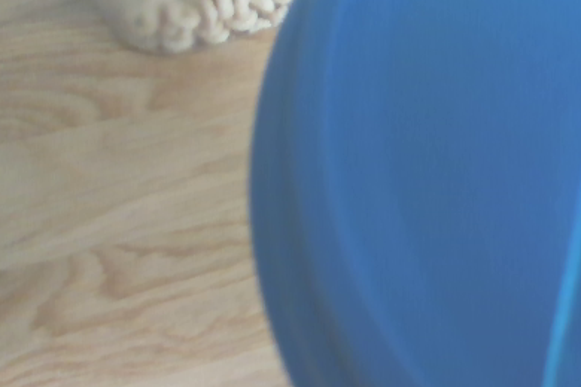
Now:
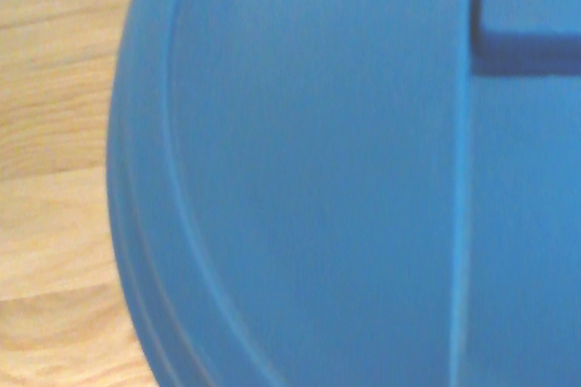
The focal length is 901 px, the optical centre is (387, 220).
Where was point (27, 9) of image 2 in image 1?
out of view
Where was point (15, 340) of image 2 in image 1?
out of view
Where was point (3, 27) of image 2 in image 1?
out of view
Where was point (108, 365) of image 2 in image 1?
[13, 355]
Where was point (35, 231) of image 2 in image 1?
out of view
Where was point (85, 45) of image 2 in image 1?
out of view
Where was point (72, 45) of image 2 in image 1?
out of view
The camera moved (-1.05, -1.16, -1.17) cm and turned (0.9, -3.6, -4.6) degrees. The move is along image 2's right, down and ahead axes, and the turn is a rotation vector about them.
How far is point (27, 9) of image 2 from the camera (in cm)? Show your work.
In image 1: out of view, so can't triangulate
Depth ≈ 39.2 cm
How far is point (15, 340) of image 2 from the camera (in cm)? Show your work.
In image 1: out of view, so can't triangulate
Depth ≈ 34.0 cm
